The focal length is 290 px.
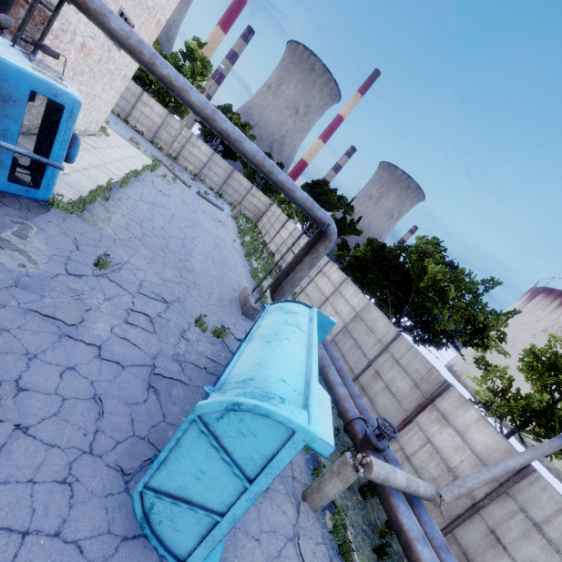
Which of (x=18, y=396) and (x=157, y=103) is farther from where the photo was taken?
(x=157, y=103)

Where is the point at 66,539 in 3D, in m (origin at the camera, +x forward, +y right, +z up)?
(3.47, -2.52, -3.05)

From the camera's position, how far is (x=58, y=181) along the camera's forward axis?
10342 millimetres

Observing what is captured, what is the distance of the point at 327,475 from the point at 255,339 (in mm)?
3419

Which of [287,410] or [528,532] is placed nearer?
[287,410]

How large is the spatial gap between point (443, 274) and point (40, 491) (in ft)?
55.3

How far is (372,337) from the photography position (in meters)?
13.5

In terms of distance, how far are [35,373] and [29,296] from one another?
1.88 m

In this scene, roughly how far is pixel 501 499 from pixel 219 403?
8820 millimetres

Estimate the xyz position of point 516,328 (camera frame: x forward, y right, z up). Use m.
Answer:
(67.72, 55.34, -11.13)

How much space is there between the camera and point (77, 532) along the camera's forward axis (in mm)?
3580

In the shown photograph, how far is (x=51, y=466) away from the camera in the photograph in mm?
3910

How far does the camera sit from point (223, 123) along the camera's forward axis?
9.24 m

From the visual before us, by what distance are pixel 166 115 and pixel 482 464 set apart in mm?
37299

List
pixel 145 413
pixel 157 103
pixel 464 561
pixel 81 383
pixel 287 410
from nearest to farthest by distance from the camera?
pixel 287 410 < pixel 81 383 < pixel 145 413 < pixel 464 561 < pixel 157 103

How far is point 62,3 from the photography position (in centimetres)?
818

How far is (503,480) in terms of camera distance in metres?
7.72

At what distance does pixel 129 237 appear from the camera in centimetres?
1073

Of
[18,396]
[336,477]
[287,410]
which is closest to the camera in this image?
[287,410]

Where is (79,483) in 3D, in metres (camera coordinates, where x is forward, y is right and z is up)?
(3.98, -2.72, -2.73)

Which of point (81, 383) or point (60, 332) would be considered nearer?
point (81, 383)

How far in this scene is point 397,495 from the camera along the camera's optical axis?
6.82 metres

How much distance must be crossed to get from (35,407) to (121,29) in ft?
30.3
